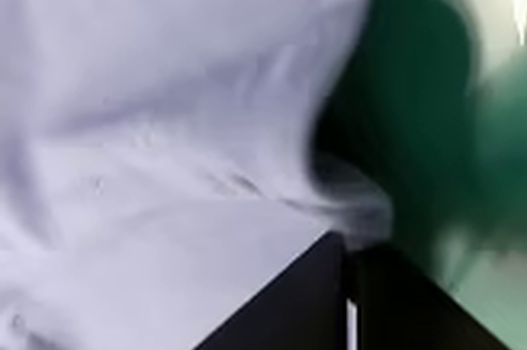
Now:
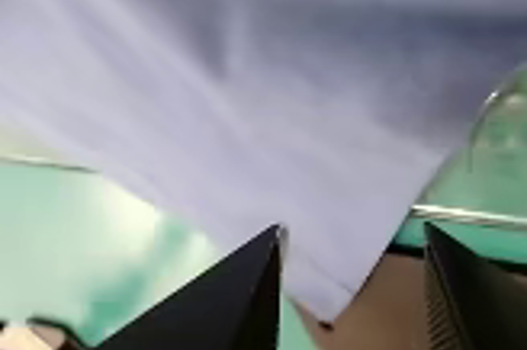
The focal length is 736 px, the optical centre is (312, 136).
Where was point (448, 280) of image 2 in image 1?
on the gripper
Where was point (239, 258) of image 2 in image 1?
on the gripper
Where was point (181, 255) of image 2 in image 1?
out of view
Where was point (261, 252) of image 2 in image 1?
on the gripper
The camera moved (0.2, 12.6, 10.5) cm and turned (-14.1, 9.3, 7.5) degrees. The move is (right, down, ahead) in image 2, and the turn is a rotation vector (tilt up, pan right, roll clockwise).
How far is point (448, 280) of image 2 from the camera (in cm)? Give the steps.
In image 1: it moves with the camera, so can't triangulate
Depth ≈ 13.4 cm
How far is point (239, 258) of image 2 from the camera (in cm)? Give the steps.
In image 1: it moves with the camera, so can't triangulate
Depth ≈ 14.6 cm
